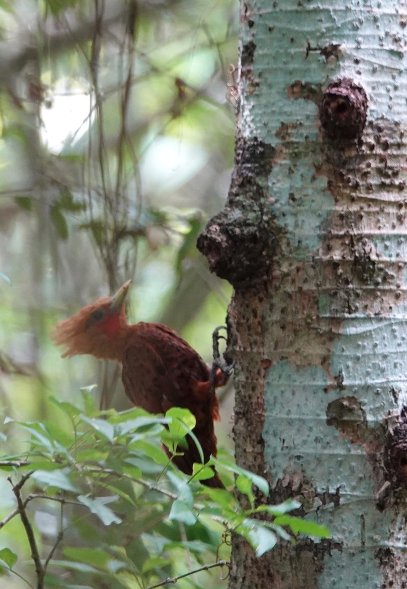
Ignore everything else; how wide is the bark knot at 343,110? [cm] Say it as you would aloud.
Three centimetres

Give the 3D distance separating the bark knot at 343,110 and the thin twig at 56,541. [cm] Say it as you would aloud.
Thirty-seven centimetres

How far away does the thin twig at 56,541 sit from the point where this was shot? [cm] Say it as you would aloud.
Sixty-eight centimetres

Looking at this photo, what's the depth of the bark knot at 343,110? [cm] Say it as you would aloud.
Seventy-three centimetres

